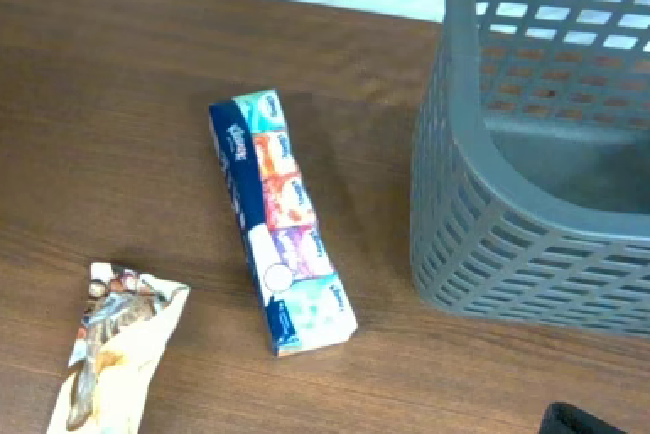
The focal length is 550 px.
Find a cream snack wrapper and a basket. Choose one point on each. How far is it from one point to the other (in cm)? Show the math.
Cream snack wrapper: at (135, 301), depth ≈ 47.9 cm
Basket: at (605, 154), depth ≈ 58.4 cm
Difference across the image ≈ 50.1 cm
Depth difference = 58.4 − 47.9 = 10.5 cm
Straight-line distance = √(difference across the image² + depth difference²) = √(50.1² + 10.5²) = 51.2 cm
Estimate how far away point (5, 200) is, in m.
0.583
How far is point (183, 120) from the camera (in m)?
0.628
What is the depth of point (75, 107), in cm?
63.5
